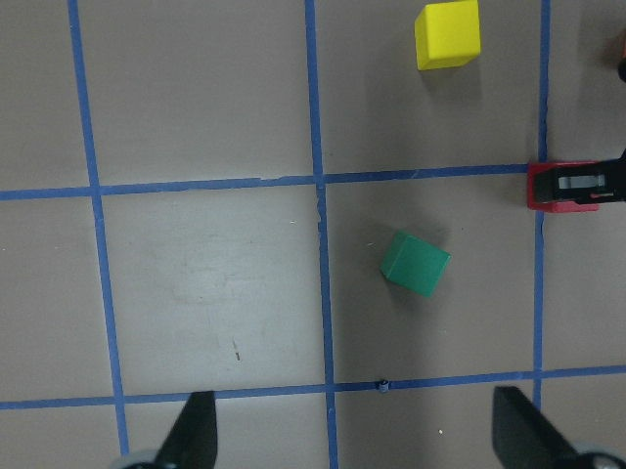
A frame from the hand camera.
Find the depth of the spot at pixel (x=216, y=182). 0.488 metres.
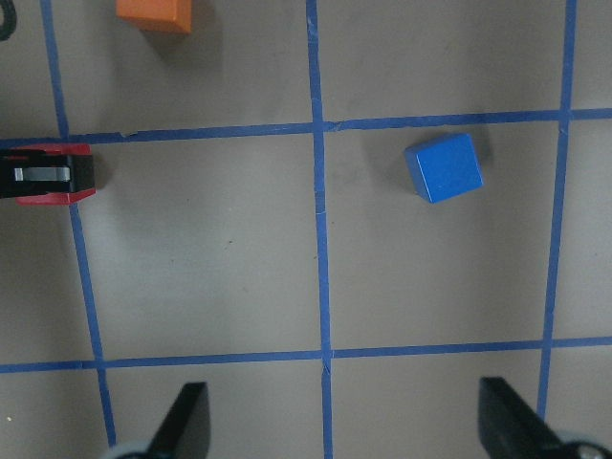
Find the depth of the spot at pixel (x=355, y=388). 0.488 metres.
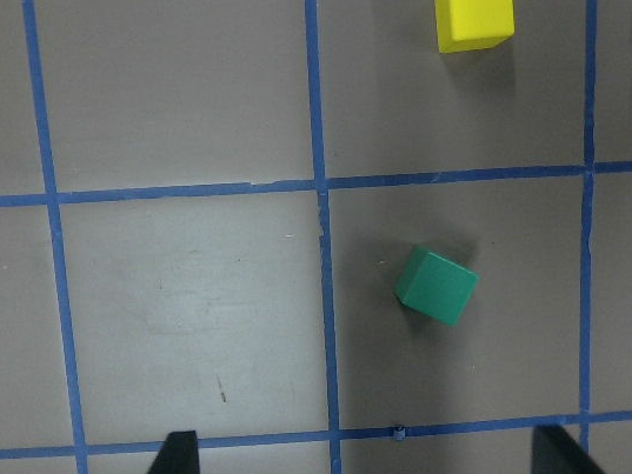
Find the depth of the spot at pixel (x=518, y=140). 0.487 metres.
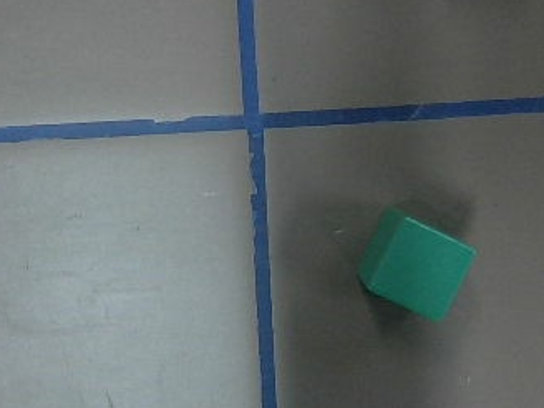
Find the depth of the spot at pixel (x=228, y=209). 0.497 metres.
